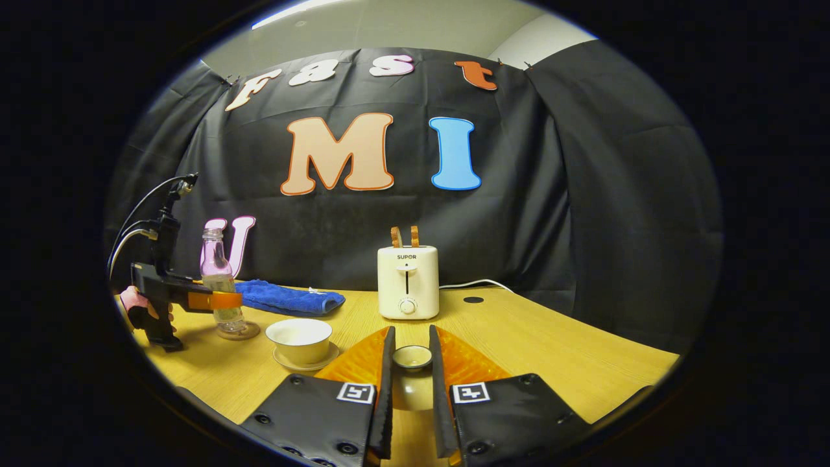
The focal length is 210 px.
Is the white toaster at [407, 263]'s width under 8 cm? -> nope
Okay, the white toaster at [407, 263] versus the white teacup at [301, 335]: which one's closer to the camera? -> Pretty sure it's the white teacup.
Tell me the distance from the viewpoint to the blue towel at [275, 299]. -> Roughly 40 cm from the viewpoint.
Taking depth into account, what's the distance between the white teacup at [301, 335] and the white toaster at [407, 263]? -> approx 25 cm
